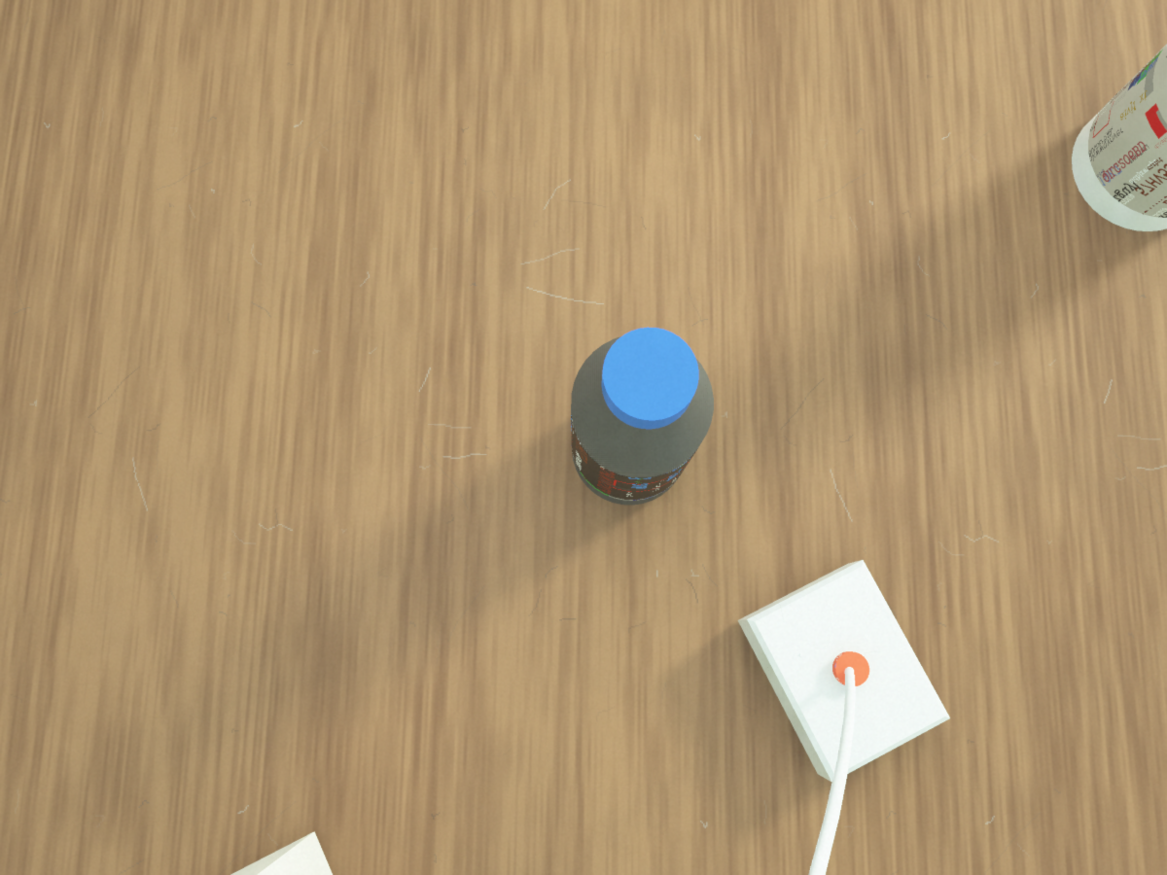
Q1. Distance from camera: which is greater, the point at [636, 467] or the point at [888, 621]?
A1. point at [888, 621]

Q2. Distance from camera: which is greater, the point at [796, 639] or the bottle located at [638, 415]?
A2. point at [796, 639]

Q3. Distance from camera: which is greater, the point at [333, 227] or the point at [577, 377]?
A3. point at [333, 227]

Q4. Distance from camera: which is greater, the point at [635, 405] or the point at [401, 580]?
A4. point at [401, 580]

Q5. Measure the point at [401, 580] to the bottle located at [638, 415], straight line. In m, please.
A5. 0.161

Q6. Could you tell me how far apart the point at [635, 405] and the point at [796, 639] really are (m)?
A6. 0.138

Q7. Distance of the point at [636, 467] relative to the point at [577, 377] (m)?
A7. 0.038

